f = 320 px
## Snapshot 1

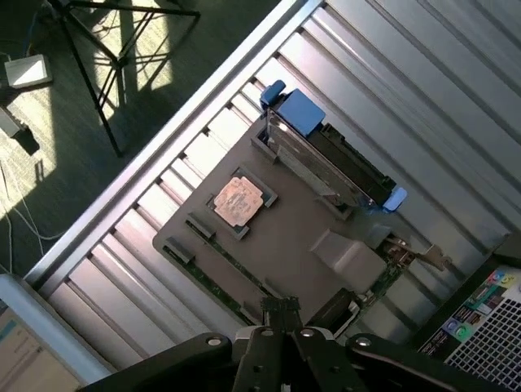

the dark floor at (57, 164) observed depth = 121.1 centimetres
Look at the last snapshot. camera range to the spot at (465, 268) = 36.1 centimetres
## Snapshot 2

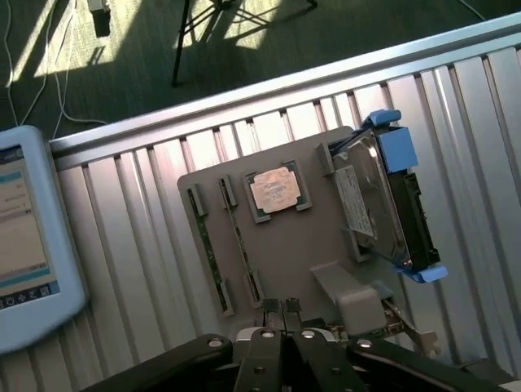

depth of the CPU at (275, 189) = 34.6 centimetres
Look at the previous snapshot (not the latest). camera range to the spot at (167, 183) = 37.2 centimetres
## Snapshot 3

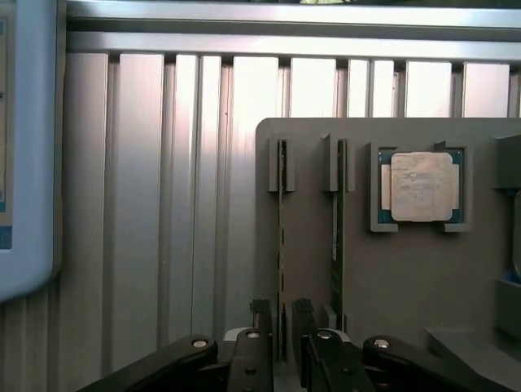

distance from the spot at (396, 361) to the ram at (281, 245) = 12.0 centimetres
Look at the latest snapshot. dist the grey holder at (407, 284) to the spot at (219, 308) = 12.9 centimetres
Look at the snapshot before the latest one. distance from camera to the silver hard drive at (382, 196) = 22.1 centimetres
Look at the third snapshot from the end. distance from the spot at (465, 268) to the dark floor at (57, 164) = 133.4 centimetres
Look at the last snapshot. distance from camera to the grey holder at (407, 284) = 21.4 centimetres
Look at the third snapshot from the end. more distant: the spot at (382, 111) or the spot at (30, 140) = the spot at (30, 140)
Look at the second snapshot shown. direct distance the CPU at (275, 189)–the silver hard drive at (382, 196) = 14.3 centimetres
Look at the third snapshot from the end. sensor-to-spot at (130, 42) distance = 119.4 centimetres
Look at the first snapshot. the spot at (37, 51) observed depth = 122.6 centimetres
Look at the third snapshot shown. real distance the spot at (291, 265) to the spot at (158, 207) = 10.0 centimetres
